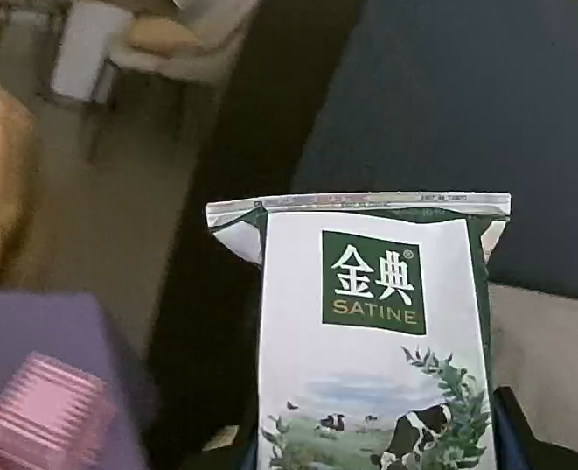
The surface at (x=450, y=369) lies at roughly 10.9 cm from the camera.
How much farther the surface at (x=65, y=123) is than the surface at (x=9, y=258) from the camera: 187.9 cm.
A straight line from the surface at (x=553, y=333) to the surface at (x=9, y=258) would be 50.1 cm long.
Between the surface at (x=13, y=139) and the surface at (x=553, y=333), the nearer to the camera turns out to be the surface at (x=553, y=333).
